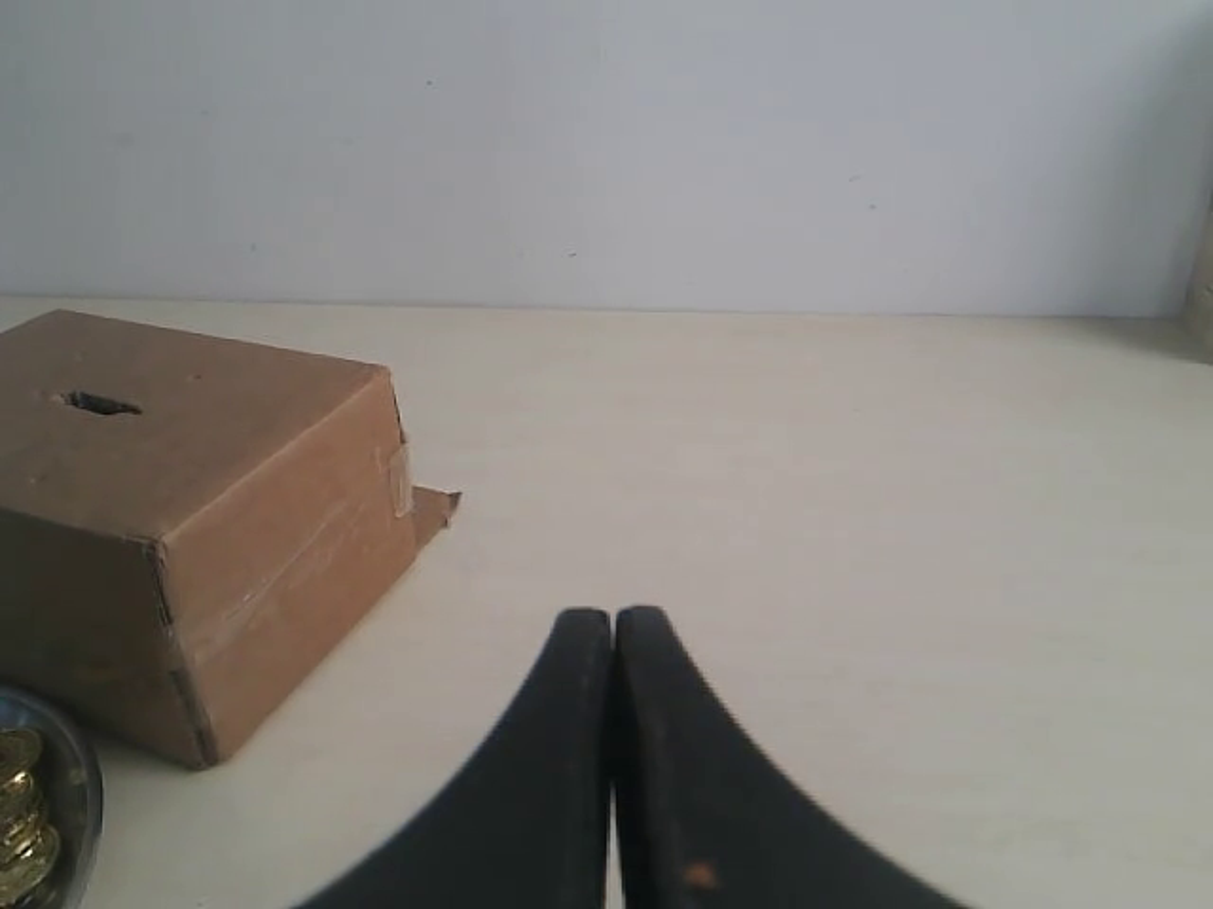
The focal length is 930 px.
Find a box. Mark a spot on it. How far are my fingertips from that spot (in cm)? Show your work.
Where the fingertips would meet: at (615, 679), depth ≈ 12.0 cm
Box: at (192, 521), depth ≈ 30.5 cm
Forward = object depth - fingertip depth = 30.5 - 12.0 = 18.5 cm
Right of the fingertips ≈ -13.5 cm
Down from the fingertips ≈ 0.0 cm
Distance = sqrt(forward^2 + right^2 + down^2) = sqrt(18.5^2 + (-13.5)^2 + 0.0^2) = 22.9 cm
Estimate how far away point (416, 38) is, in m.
0.62
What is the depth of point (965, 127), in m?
0.61
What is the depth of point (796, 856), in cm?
6.5
